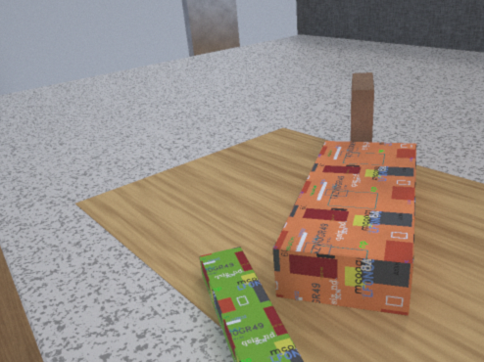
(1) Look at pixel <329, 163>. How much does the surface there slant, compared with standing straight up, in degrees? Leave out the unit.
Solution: 90
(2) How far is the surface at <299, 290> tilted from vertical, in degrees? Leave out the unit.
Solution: 0
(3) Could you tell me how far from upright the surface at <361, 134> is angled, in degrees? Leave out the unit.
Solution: 0
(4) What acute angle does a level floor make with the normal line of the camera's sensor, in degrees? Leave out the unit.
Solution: 25
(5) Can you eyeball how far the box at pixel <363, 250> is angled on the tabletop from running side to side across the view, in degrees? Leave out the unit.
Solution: 71
